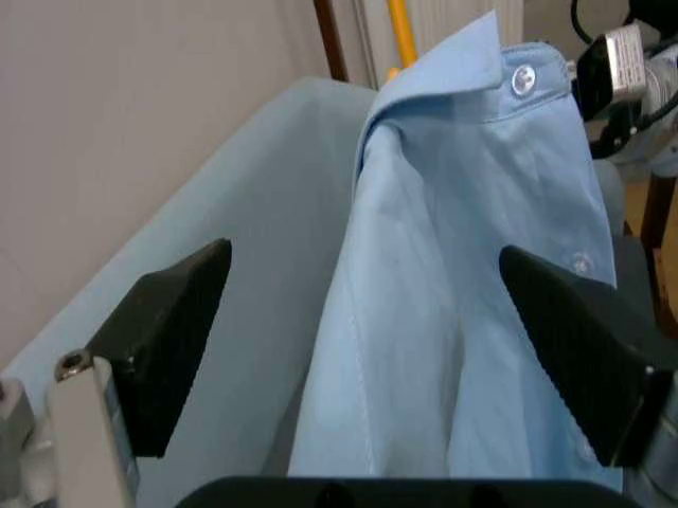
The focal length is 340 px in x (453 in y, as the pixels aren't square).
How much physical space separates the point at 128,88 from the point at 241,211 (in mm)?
235

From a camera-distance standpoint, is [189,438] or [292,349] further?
[292,349]

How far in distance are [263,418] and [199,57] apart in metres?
0.555

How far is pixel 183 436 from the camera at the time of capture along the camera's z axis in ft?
1.770

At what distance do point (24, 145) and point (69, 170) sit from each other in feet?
0.176

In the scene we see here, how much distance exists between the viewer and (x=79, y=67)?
0.508 m

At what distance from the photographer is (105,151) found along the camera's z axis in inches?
21.35

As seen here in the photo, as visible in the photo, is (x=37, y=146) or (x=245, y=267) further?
(x=245, y=267)

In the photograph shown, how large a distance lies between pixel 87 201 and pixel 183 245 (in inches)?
5.75

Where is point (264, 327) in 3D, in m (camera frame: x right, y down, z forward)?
(-0.142, 0.108, 0.694)

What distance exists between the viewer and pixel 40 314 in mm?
473

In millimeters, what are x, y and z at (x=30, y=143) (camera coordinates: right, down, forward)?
(-409, -114, 460)

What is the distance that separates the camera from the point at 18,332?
45.4cm

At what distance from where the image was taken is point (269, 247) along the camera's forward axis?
70.7 cm

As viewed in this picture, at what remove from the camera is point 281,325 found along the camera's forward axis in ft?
2.415

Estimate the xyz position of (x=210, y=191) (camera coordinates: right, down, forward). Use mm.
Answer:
(-222, -87, 614)

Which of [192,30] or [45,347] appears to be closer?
[45,347]

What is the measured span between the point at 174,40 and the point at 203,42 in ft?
0.227

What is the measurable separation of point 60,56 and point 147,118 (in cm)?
13.2

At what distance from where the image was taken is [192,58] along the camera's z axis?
2.201 ft

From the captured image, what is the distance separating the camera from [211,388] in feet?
1.929
